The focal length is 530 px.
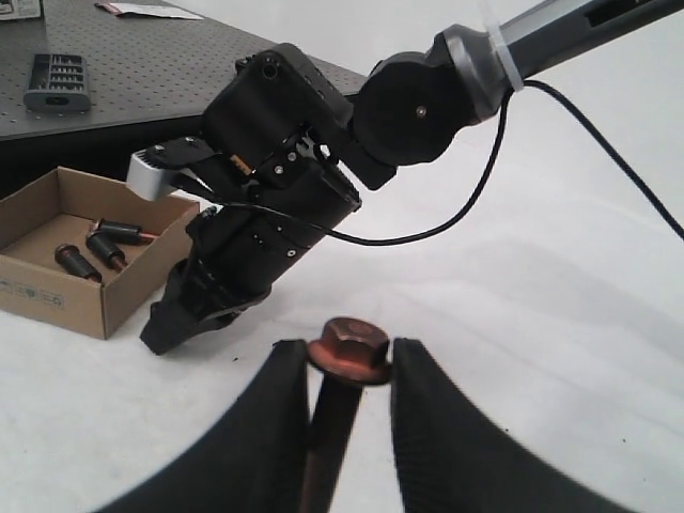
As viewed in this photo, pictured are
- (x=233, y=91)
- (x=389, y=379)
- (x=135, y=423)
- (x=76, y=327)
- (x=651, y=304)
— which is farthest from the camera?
(x=651, y=304)

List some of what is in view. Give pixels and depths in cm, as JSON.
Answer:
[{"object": "copper bolt", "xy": [348, 347], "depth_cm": 11.3}]

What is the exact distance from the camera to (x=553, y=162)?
814mm

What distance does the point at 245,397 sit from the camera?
9.0 cm

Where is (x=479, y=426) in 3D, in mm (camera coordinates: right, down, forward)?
(21, 29, 81)

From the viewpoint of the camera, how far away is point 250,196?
1.029 ft

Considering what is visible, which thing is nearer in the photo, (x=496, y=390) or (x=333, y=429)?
(x=333, y=429)

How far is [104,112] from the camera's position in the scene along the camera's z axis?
63.8 centimetres

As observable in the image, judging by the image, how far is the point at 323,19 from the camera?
1.038 m

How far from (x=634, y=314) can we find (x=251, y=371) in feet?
1.265

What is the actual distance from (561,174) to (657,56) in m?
0.200

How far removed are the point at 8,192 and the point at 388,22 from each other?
0.669 m

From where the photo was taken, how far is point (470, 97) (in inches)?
11.26

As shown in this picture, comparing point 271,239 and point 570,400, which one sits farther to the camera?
point 570,400

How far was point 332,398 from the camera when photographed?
114mm

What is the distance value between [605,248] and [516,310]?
21.9 cm

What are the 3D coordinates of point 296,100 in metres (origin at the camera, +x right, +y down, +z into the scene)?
(-0.025, -0.073, 0.289)

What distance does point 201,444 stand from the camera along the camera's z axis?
7.6 centimetres
